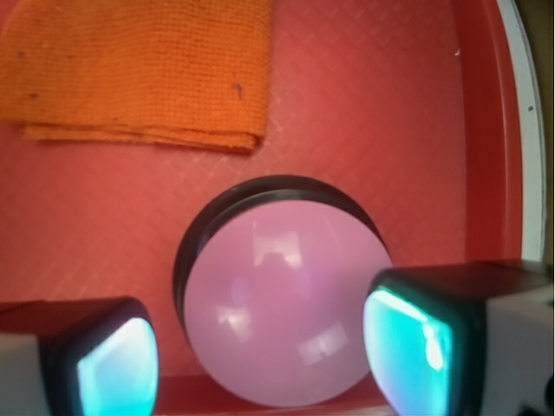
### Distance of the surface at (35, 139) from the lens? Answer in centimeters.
11.2 cm

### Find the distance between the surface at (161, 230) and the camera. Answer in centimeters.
11.9 cm

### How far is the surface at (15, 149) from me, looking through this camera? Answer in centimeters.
11.2 cm

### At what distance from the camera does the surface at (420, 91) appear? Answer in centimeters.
12.2 cm

